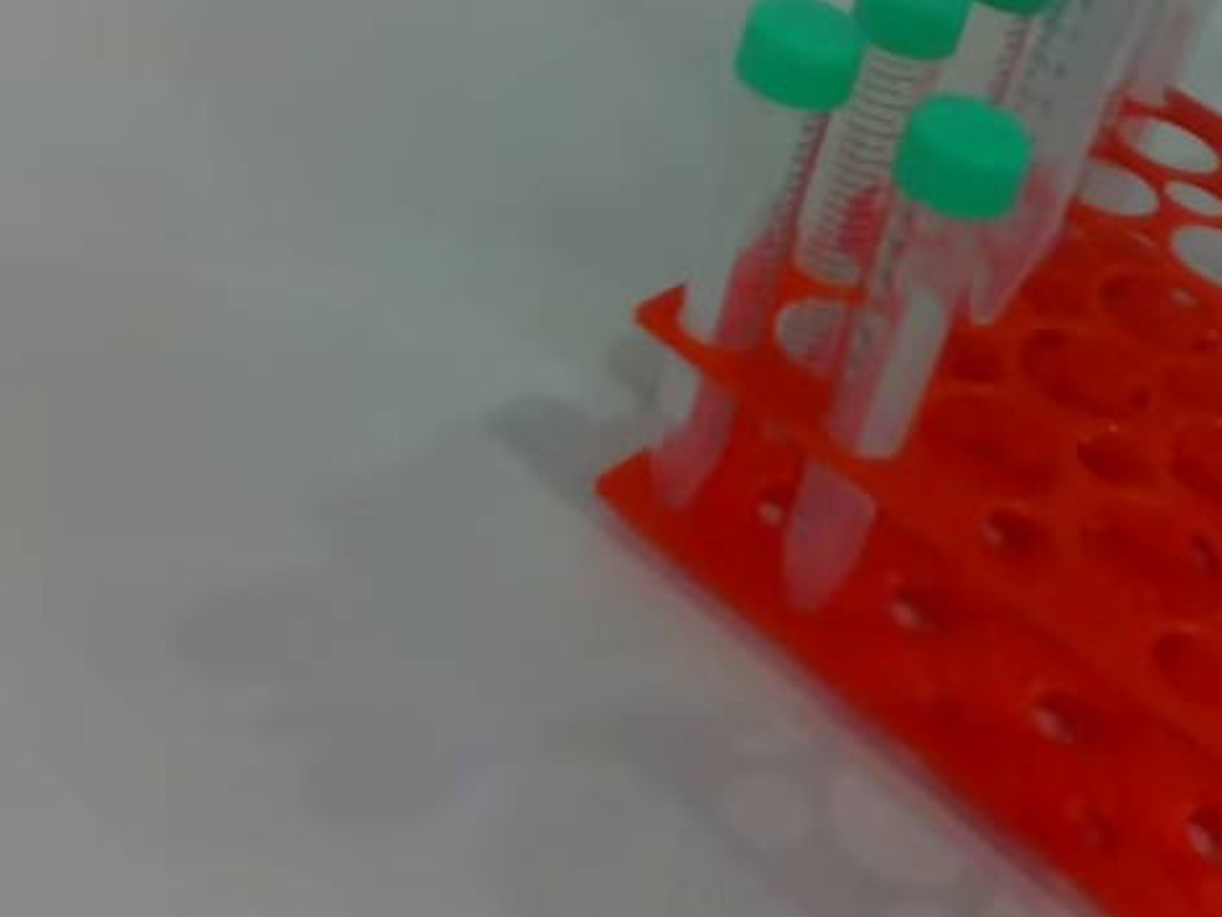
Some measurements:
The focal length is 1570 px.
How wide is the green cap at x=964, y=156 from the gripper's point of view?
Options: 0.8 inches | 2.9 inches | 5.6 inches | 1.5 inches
0.8 inches
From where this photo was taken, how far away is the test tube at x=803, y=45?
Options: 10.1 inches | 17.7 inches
10.1 inches
